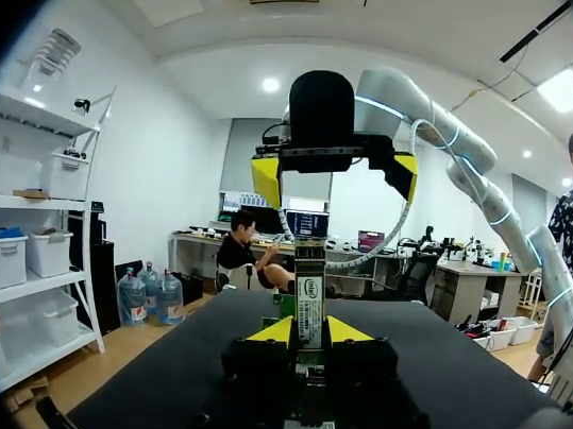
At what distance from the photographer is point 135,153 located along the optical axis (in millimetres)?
1854

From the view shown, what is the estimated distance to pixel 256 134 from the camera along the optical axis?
335.9 centimetres

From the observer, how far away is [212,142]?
131.85 inches

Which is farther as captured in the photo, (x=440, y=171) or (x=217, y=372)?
(x=440, y=171)

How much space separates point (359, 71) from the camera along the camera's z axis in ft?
5.703

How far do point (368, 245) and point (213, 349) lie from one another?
2588mm

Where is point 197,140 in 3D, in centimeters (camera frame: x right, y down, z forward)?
(-130.4, -108.1, 294.8)

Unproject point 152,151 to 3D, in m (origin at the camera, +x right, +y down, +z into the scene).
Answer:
(-1.501, -0.727, 2.108)

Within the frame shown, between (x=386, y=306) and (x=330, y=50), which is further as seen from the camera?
(x=330, y=50)

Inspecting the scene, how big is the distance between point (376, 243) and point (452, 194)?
1532mm

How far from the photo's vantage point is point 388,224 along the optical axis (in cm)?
293.5

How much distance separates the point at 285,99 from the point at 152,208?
2056 millimetres

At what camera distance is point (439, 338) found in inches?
14.90

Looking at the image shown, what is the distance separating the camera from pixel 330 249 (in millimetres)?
2567

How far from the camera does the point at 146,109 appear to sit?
1.843 metres

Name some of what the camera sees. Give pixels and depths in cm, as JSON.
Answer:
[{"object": "module", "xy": [309, 289], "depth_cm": 10.1}]

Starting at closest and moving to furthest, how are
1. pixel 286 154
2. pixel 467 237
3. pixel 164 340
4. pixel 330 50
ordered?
pixel 286 154
pixel 164 340
pixel 330 50
pixel 467 237

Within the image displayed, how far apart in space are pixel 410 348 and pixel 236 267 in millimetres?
1495
